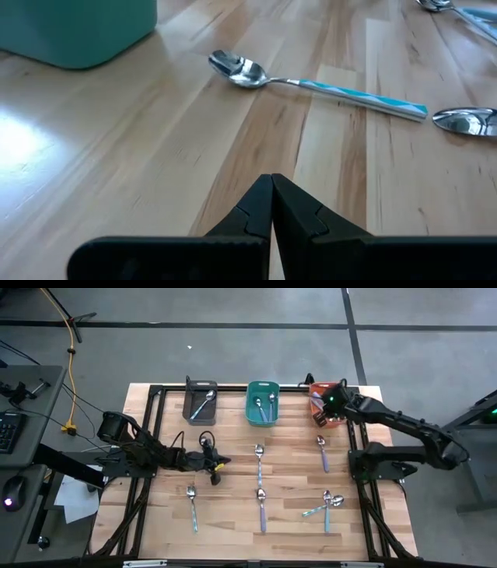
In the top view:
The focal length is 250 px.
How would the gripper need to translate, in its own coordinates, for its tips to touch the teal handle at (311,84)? 4.0 cm right / 2.9 cm up / 11.3 cm forward
